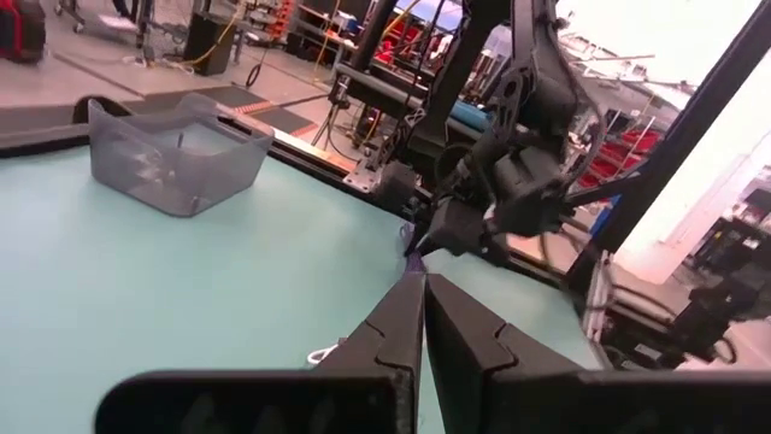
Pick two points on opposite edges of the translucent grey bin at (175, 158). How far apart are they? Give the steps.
True size ~ 22.0 cm
Opposite edges: (89, 110), (251, 185)
Size in the image = sqrt((251 - 89)**2 + (185 - 110)**2) = 179 px
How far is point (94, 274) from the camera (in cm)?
34.3
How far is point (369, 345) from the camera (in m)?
0.065
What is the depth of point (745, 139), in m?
3.454
